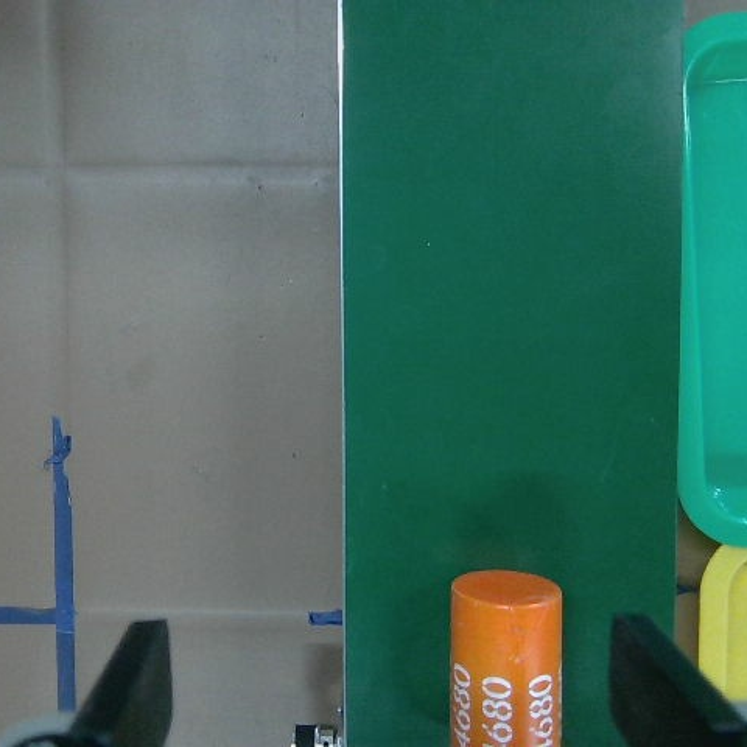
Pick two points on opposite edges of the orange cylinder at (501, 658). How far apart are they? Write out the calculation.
True size: about 4.4 cm
Edges: (452, 658), (561, 658)
Size in the image = 561 - 452 = 109 px
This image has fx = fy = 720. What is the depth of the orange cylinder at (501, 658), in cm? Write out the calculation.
Distance from the camera = focal length * true size / size in the image = 720 * 4.4 / 109 = 29.1 cm
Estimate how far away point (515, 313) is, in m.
0.315
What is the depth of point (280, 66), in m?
0.383
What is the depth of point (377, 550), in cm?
32.1
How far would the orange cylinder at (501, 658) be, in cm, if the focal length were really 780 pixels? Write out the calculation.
Distance from the camera = focal length * true size / size in the image = 780 * 4.4 / 109 = 31.5 cm
